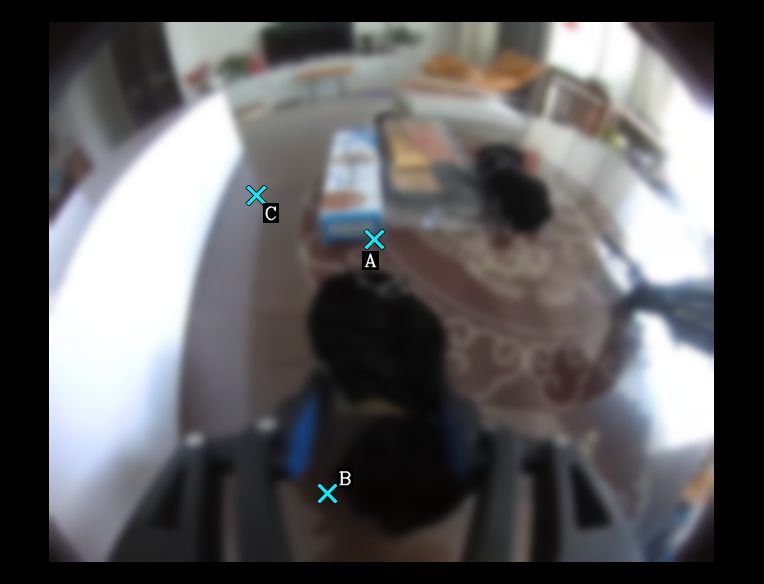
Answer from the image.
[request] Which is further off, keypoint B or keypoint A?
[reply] keypoint A
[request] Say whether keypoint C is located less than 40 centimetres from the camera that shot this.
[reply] yes
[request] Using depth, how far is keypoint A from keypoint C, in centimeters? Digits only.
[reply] 13.0
